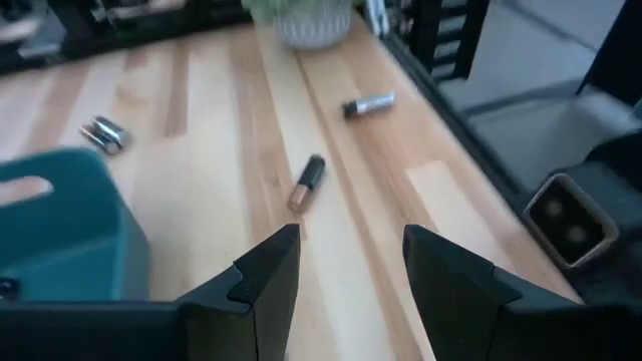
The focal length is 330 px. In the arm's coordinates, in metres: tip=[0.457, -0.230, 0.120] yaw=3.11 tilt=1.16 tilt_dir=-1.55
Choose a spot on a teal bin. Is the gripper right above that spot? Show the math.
Teal bin: pixel (74, 246)
Where the gripper would land: (362, 349)
Error right in the image ≈ -0.202 m
Error up in the image ≈ 0.071 m
Image right, in the arm's axes = (cos(yaw), sin(yaw)) = (cos(3.11), sin(3.11)) = (-1.000, 0.032)
Image up, in the arm's axes = (-sin(yaw), cos(yaw)) = (-0.032, -1.000)
Move = error right × image right + error up × image up = -0.202 × (-1.000, 0.032) + 0.071 × (-0.032, -1.000) = (0.200, -0.077) m
Goal = tip + move = (0.457, -0.230) + (0.200, -0.077) = (0.657, -0.307) m
Length of the move = √(0.200² + (-0.077)²) = 0.214 m
Lined up (within 0.02 m)? 0.214 ≥ 0.02, so no
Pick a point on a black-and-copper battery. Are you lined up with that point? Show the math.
Black-and-copper battery: pixel (313, 171)
Where the gripper would land: (362, 349)
Error right in the image ≈ -0.028 m
Error up in the image ≈ 0.123 m
Image right, in the arm's axes = (cos(yaw), sin(yaw)) = (cos(3.11), sin(3.11)) = (-1.000, 0.032)
Image up, in the arm's axes = (-sin(yaw), cos(yaw)) = (-0.032, -1.000)
Move = error right × image right + error up × image up = -0.028 × (-1.000, 0.032) + 0.123 × (-0.032, -1.000) = (0.024, -0.124) m
Goal = tip + move = (0.457, -0.230) + (0.024, -0.124) = (0.481, -0.354) m
Length of the move = √(0.024² + (-0.124)²) = 0.126 m
Lined up (within 0.02 m)? 0.126 ≥ 0.02, so no
